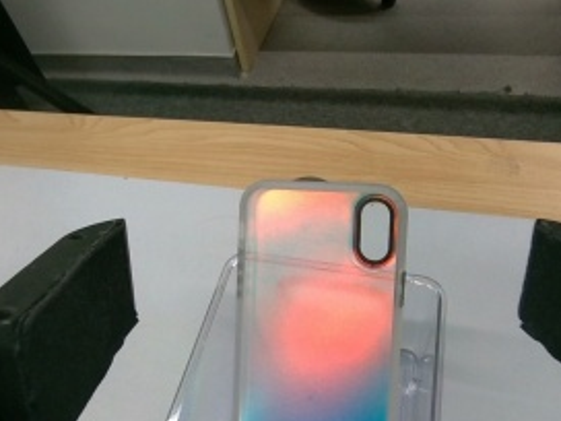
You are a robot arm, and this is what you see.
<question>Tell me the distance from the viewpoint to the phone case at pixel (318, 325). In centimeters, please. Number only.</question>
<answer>19.4</answer>
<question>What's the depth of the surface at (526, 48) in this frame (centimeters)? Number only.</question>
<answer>141.5</answer>
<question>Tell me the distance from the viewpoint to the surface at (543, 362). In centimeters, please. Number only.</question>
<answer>23.2</answer>
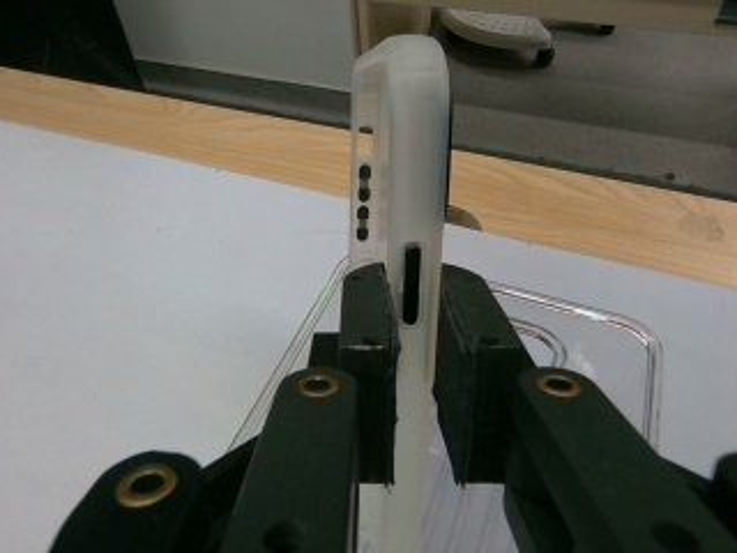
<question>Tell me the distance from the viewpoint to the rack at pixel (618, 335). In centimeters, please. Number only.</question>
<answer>22.8</answer>
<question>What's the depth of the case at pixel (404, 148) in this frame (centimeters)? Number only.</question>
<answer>8.0</answer>
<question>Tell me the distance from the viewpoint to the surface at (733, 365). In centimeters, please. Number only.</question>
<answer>21.4</answer>
